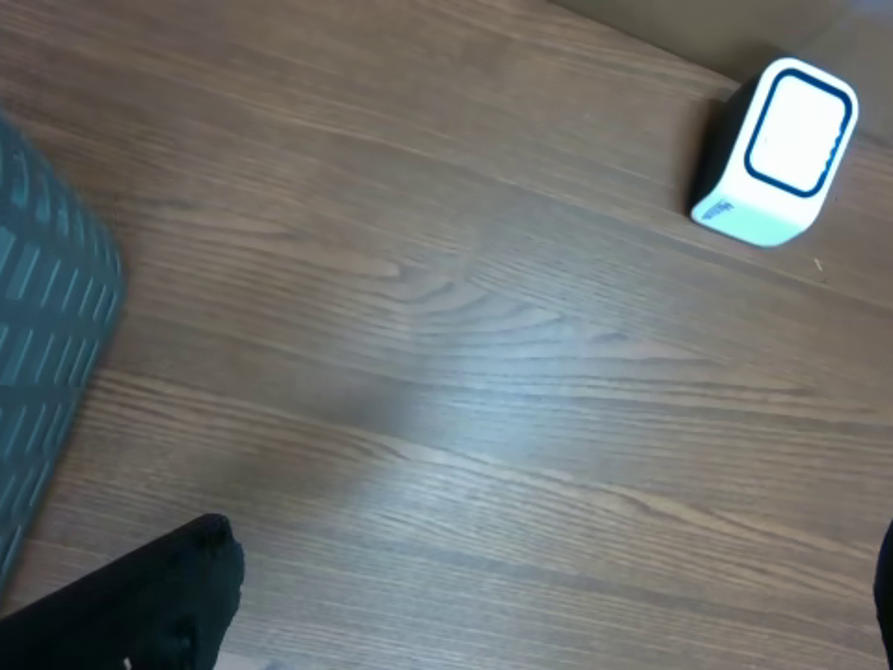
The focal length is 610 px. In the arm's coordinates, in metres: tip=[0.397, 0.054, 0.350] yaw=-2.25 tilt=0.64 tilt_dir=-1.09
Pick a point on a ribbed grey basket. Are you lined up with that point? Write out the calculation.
Ribbed grey basket: at (12, 373)
Going straight down, the gripper lands at: (391, 440)
Gap right in the picture ≈ -0.173 m
Gap up in the picture ≈ 0.035 m
Picture right, in the arm's axes = (cos(yaw), sin(yaw)) = (cos(-2.25), sin(-2.25)) = (-0.628, -0.778)
Picture up, in the arm's axes = (-sin(yaw), cos(yaw)) = (0.778, -0.628)
Move = gap right · picture right + gap up · picture up = -0.173 · (-0.628, -0.778) + 0.035 · (0.778, -0.628) = (0.136, 0.113) m
Goal = tip + move = (0.397, 0.054) + (0.136, 0.113) = (0.533, 0.167) m
Distance to move = √(0.136² + 0.113²) = 0.177 m
Lined up (within 0.02 m)? 0.177 ≥ 0.02, so no
